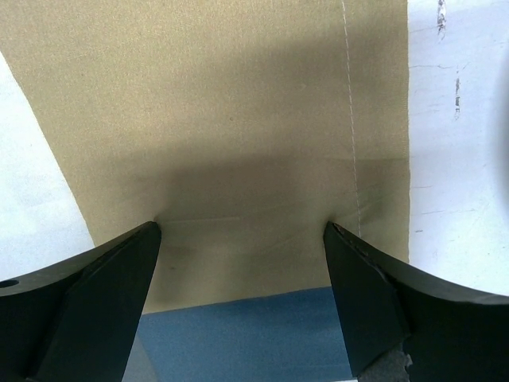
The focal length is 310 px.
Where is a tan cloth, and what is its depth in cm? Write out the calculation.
Pixel: (196, 115)
Edge pixels: (56, 155), (407, 155)
Span in the image = 407 - 56 = 351 px
Physical span ≈ 15.3 cm
Depth = focal length × physical span / span in the image = 310 × 15.3 / 351 = 13.5 cm
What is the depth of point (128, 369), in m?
0.19
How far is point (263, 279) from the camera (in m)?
0.16
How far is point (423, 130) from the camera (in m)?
0.13
